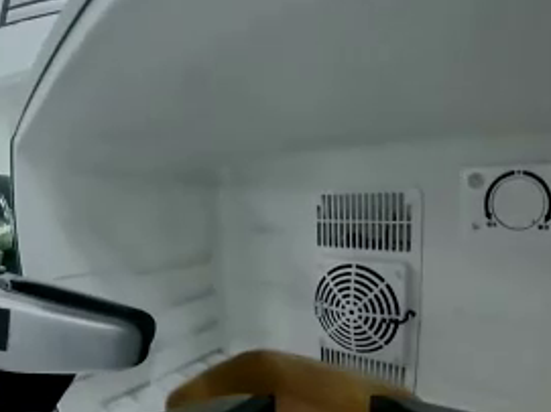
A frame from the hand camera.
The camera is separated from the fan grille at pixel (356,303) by 0.250 metres.
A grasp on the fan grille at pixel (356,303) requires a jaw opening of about 0.077 metres.
